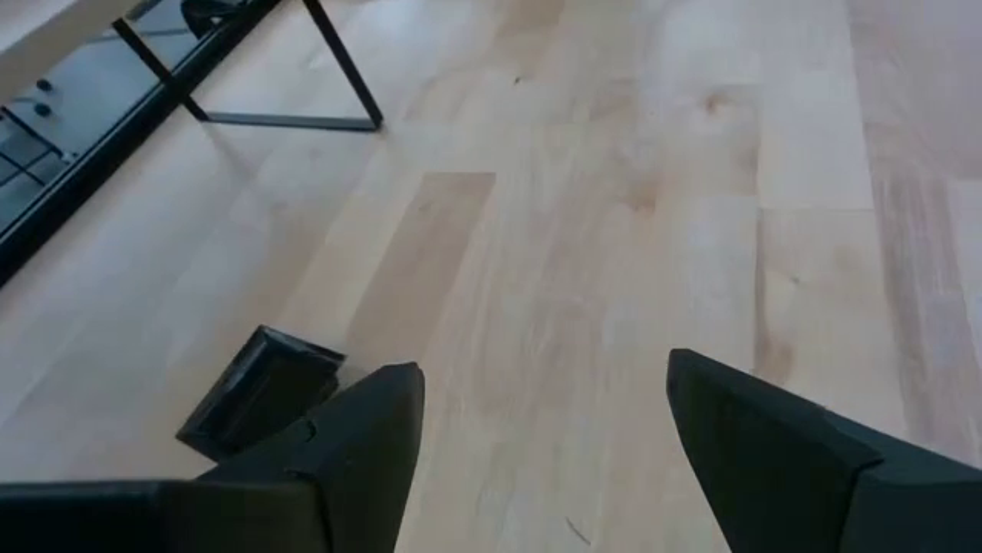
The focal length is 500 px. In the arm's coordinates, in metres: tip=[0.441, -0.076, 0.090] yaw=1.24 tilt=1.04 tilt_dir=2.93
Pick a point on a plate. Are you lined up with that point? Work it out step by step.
Plate: pixel (263, 383)
Spot straight below the gripper: (573, 492)
Gap right in the picture ≈ -0.139 m
Gap up in the picture ≈ 0.054 m
Picture right, in the arm's axes = (cos(yaw), sin(yaw)) = (cos(1.24), sin(1.24)) = (0.325, 0.946)
Picture up, in the arm's axes = (-sin(yaw), cos(yaw)) = (-0.946, 0.325)
Move = gap right × picture right + gap up × picture up = -0.139 × (0.325, 0.946) + 0.054 × (-0.946, 0.325) = (-0.096, -0.114) m
New position = tip + move = (0.441, -0.076) + (-0.096, -0.114) = (0.345, -0.190) m
Length of the move = √((-0.096)² + (-0.114)²) = 0.149 m
Lined up (within 0.02 m)? 0.149 ≥ 0.02, so no
